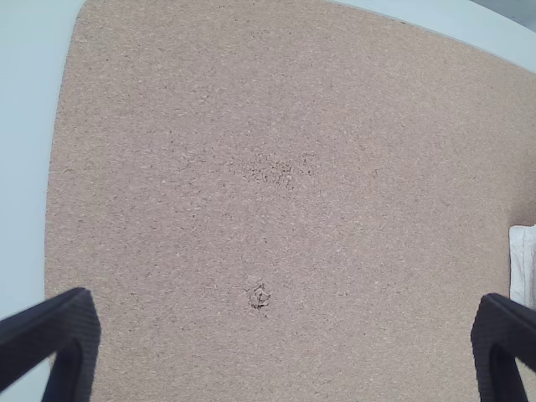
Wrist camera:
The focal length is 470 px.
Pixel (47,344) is 16.0 cm above the table.
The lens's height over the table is 24.3 cm.
